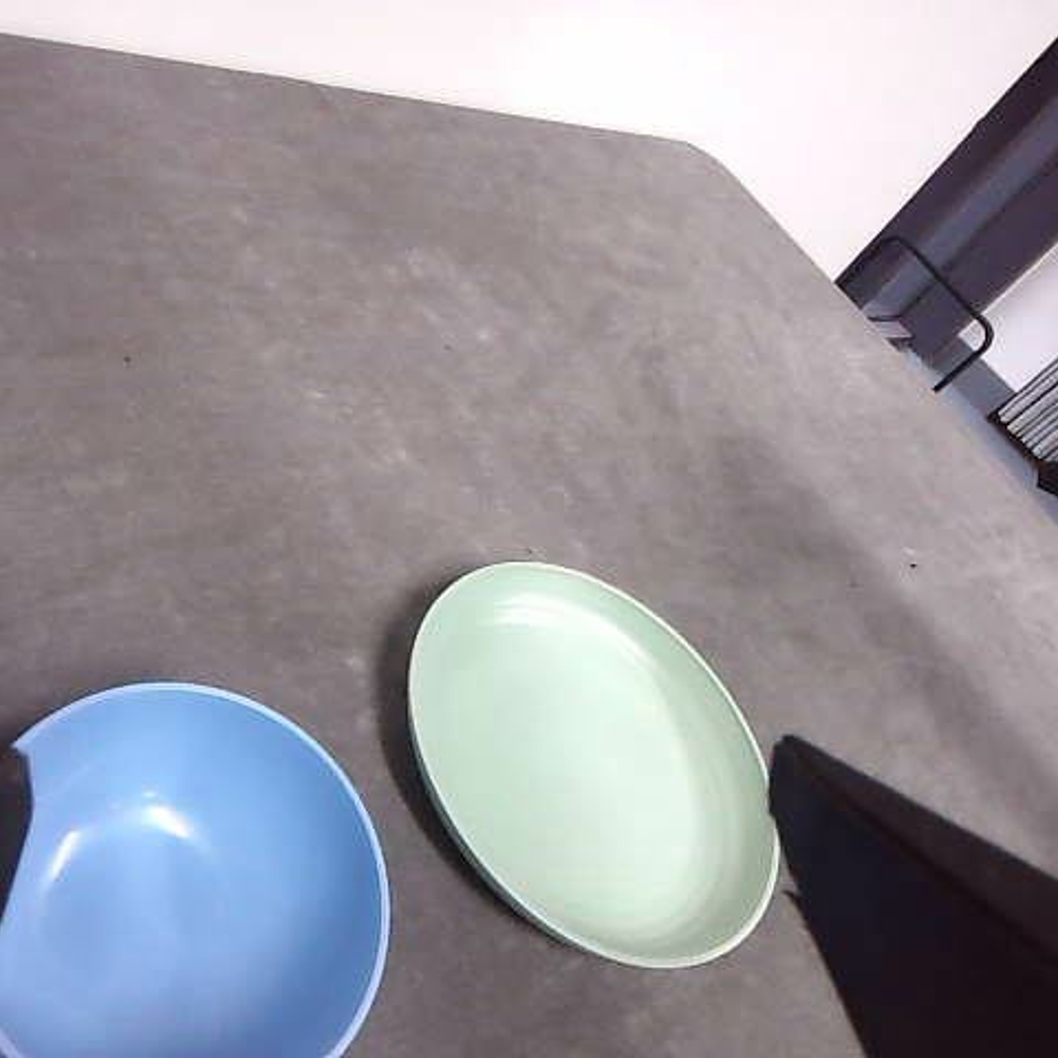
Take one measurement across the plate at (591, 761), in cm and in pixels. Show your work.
Actual size ≈ 19.7 cm
Opposite edges: (432, 606), (753, 927)
Apparent size = √((753 - 432)² + (927 - 606)²) = 454 px
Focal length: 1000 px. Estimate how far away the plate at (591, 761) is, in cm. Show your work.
Depth = focal length × actual size / apparent size = 1000 × 19.7 / 454 = 43.4 cm
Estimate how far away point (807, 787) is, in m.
0.11
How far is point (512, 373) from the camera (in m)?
0.68
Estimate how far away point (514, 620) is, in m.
0.52
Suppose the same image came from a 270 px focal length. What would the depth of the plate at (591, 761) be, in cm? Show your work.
Depth = focal length × actual size / apparent size = 270 × 19.7 / 454 = 11.7 cm
